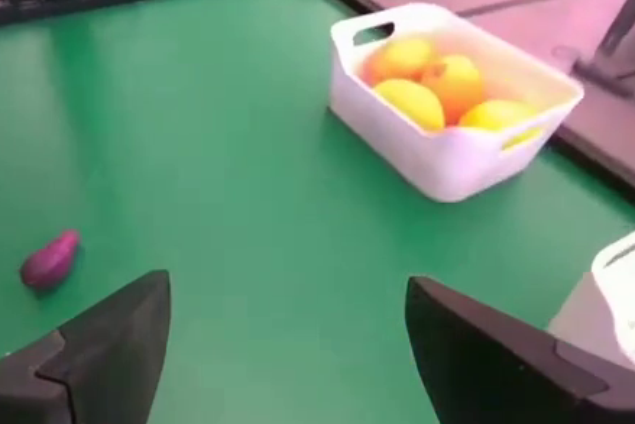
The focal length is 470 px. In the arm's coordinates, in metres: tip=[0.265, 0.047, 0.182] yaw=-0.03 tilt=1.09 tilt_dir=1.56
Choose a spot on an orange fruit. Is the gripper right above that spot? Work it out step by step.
Orange fruit: pixel (452, 78)
Where the gripper would land: below the image
Offset right in the image ~ 0.166 m
Offset up in the image ~ 0.313 m
Image right, in the arm's axes = (cos(yaw), sin(yaw)) = (cos(-0.03), sin(-0.03)) = (1.000, -0.030)
Image up, in the arm's axes = (-sin(yaw), cos(yaw)) = (0.030, 1.000)
Move = offset right * image right + offset up * image up = 0.166 * (1.000, -0.030) + 0.313 * (0.030, 1.000) = (0.175, 0.308) m
Target = tip + move = (0.265, 0.047) + (0.175, 0.308) = (0.440, 0.355) m
Distance to move = sqrt(0.175**2 + 0.308**2) = 0.354 m
Lined up (within 0.02 m)? 0.354 >= 0.02, so no
